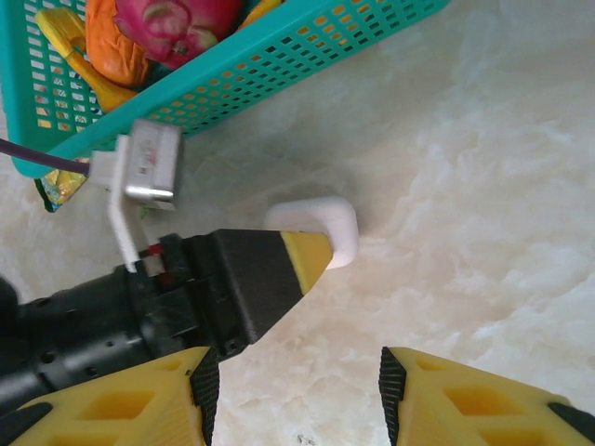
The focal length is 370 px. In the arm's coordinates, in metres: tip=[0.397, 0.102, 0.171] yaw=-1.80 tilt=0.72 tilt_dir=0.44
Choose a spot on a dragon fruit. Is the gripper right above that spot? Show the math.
Dragon fruit: at (174, 30)
Spot straight below the gripper: (418, 301)
Offset right in the picture ≈ -0.134 m
Offset up in the picture ≈ 0.180 m
Picture right, in the arm's axes = (cos(yaw), sin(yaw)) = (cos(-1.80), sin(-1.80)) = (-0.227, -0.974)
Picture up, in the arm's axes = (-sin(yaw), cos(yaw)) = (0.974, -0.227)
Move = offset right * picture right + offset up * picture up = -0.134 * (-0.227, -0.974) + 0.180 * (0.974, -0.227) = (0.206, 0.090) m
New position = tip + move = (0.397, 0.102) + (0.206, 0.090) = (0.603, 0.192) m
Length of the move = sqrt(0.206^2 + 0.090^2) = 0.225 m
Lined up (within 0.02 m)? 0.225 >= 0.02, so no
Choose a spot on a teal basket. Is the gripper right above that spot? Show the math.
Teal basket: at (54, 116)
Spot straight below the gripper: (418, 301)
Offset right in the picture ≈ -0.258 m
Offset up in the picture ≈ 0.143 m
Picture right, in the arm's axes = (cos(yaw), sin(yaw)) = (cos(-1.80), sin(-1.80)) = (-0.227, -0.974)
Picture up, in the arm's axes = (-sin(yaw), cos(yaw)) = (0.974, -0.227)
Move = offset right * picture right + offset up * picture up = -0.258 * (-0.227, -0.974) + 0.143 * (0.974, -0.227) = (0.198, 0.219) m
New position = tip + move = (0.397, 0.102) + (0.198, 0.219) = (0.595, 0.321) m
Length of the move = sqrt(0.198^2 + 0.219^2) = 0.295 m
Lined up (within 0.02 m)? 0.295 >= 0.02, so no
